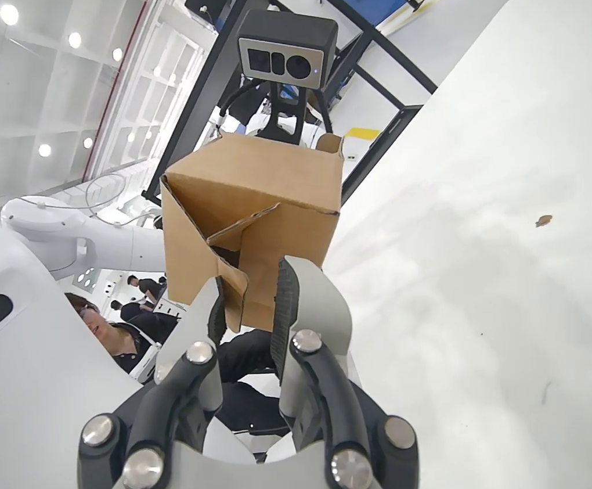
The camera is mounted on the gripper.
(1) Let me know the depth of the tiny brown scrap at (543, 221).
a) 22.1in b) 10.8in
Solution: b
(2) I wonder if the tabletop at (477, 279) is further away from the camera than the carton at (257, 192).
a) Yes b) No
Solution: a
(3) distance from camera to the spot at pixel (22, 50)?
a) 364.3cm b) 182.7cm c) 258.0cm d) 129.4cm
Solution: c
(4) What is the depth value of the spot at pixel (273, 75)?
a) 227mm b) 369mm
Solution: a
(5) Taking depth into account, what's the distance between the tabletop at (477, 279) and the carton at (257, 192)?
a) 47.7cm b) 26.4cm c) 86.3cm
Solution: b
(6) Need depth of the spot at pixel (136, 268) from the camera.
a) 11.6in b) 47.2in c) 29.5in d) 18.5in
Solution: d
